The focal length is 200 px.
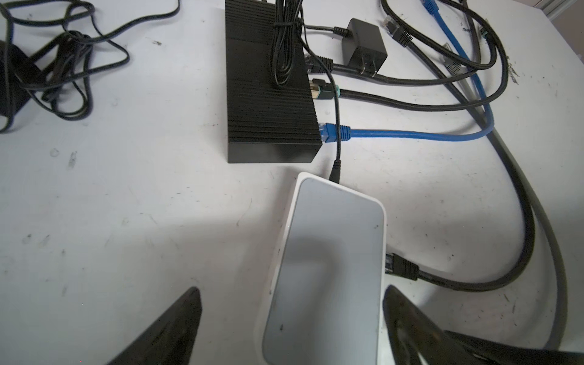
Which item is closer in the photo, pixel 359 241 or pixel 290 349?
pixel 290 349

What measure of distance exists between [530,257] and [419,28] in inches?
11.94

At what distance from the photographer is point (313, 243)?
4.97 inches

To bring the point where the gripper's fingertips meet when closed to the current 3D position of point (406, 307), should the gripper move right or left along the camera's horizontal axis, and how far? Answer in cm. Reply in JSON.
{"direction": "right", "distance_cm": 4.5}

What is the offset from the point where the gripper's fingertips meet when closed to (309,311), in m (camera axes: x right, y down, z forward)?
(0.011, 0.017, 0.019)

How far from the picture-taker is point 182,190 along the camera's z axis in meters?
0.14

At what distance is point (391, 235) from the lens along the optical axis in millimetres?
168

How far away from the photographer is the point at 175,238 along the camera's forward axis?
12.8 cm

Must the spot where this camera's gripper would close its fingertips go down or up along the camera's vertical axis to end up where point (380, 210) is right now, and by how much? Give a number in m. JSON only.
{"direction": "up", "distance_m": 0.029}

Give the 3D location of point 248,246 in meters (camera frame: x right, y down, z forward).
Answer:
(-0.029, 0.042, 0.137)

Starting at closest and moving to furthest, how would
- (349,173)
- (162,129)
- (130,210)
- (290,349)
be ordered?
(290,349) → (130,210) → (162,129) → (349,173)

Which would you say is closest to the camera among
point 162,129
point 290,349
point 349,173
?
point 290,349

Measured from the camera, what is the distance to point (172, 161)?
0.473 feet

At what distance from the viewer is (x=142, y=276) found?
11.7cm

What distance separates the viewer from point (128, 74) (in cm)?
15.9

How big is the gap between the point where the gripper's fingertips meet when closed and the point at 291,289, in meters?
0.02

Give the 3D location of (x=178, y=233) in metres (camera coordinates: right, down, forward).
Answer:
(-0.071, 0.033, 0.129)

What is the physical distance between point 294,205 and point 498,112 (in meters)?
0.33

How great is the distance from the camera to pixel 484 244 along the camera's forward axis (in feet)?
0.62

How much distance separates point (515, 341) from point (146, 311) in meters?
0.27

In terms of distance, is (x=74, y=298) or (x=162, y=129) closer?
(x=74, y=298)

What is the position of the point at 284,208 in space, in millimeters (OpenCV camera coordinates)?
(-5, 21, 152)

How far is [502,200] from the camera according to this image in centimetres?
21.7

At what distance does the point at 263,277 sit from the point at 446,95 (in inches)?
11.67

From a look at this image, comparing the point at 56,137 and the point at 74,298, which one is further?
the point at 56,137

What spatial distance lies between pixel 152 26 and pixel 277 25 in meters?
0.12

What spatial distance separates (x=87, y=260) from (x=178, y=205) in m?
0.05
